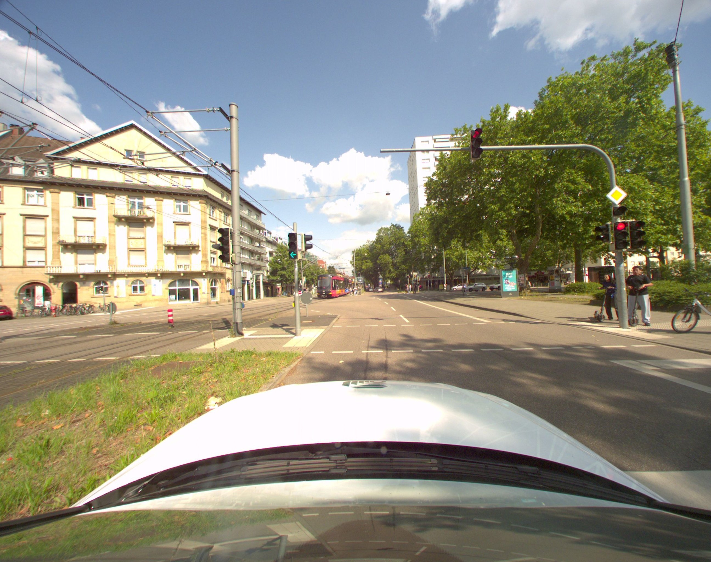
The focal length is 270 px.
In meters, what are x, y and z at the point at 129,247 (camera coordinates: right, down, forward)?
(-29.82, -4.04, 34.35)

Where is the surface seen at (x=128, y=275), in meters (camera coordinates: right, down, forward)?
(-29.73, -0.53, 34.13)

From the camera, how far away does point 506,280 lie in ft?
72.2

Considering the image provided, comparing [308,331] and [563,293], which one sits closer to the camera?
[308,331]

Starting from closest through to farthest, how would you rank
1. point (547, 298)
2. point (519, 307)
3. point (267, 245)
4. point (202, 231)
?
point (519, 307) → point (547, 298) → point (202, 231) → point (267, 245)

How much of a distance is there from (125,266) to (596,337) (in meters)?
45.2

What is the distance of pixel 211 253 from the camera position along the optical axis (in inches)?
1556

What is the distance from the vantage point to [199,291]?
37.1m

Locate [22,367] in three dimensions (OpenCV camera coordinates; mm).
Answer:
(-7474, 1918, 5888)

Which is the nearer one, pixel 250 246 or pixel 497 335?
pixel 497 335

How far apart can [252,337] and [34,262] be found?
4171 centimetres

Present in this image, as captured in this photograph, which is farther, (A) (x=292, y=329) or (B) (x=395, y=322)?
(B) (x=395, y=322)

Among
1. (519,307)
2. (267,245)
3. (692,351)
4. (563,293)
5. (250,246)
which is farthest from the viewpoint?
(267,245)

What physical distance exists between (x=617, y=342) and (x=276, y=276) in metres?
67.7

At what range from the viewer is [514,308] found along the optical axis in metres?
13.9

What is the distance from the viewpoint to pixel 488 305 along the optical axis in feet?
54.7

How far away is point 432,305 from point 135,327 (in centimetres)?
1787

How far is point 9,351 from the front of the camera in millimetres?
7990

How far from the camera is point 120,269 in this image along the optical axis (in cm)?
3375

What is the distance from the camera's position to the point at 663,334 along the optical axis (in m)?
6.88

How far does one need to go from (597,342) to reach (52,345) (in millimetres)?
16040

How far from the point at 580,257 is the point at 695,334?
2825 centimetres

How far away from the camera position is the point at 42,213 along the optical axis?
1234 inches
